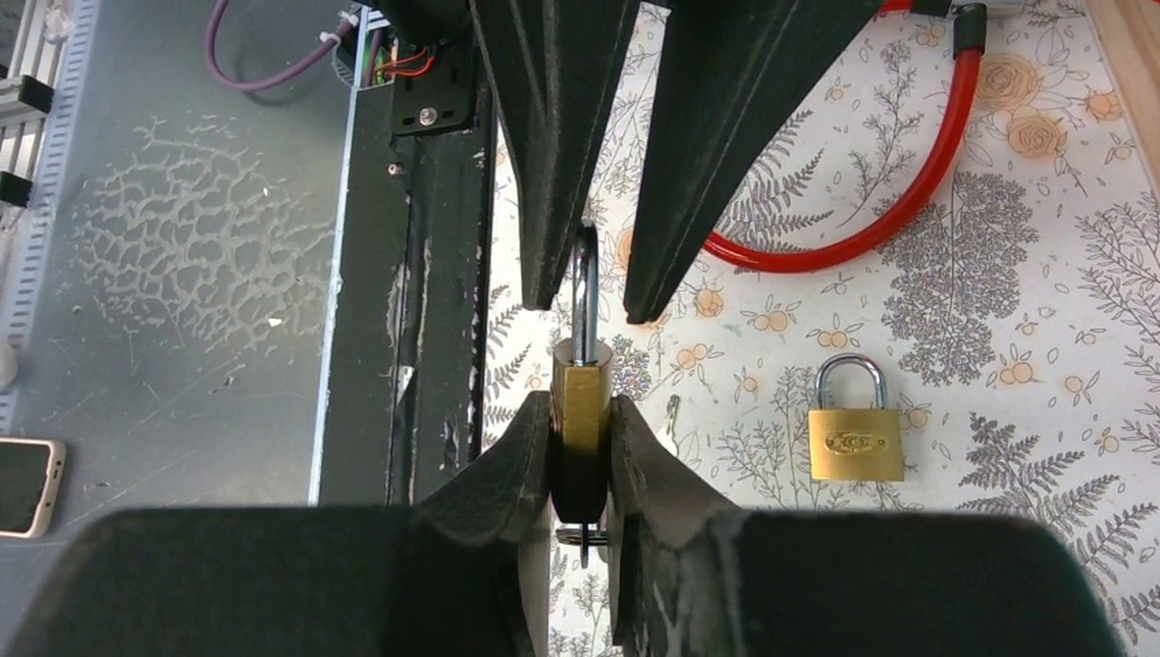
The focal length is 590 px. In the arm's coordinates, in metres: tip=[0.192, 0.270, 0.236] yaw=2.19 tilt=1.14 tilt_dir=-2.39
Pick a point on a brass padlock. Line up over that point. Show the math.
Brass padlock: at (580, 411)
Going straight down, the gripper lands at: (689, 451)
Offset right in the picture ≈ 0.010 m (measured parallel to the ground, though from here the point appears left of the landing spot)
Offset up in the picture ≈ -0.005 m (measured parallel to the ground, though from here the point appears above the landing spot)
Picture right, in the arm's axes = (cos(yaw), sin(yaw)) = (cos(2.19), sin(2.19)) = (-0.580, 0.814)
Picture up, in the arm's axes = (-sin(yaw), cos(yaw)) = (-0.814, -0.580)
Move = offset right · picture right + offset up · picture up = 0.010 · (-0.580, 0.814) + (-0.005) · (-0.814, -0.580) = (-0.002, 0.011) m
Target = tip + move = (0.192, 0.270) + (-0.002, 0.011) = (0.190, 0.281) m
Distance to move = √((-0.002)² + 0.011²) = 0.011 m
Lined up to begin with (within 0.02 m)? 0.011 < 0.02, so yes
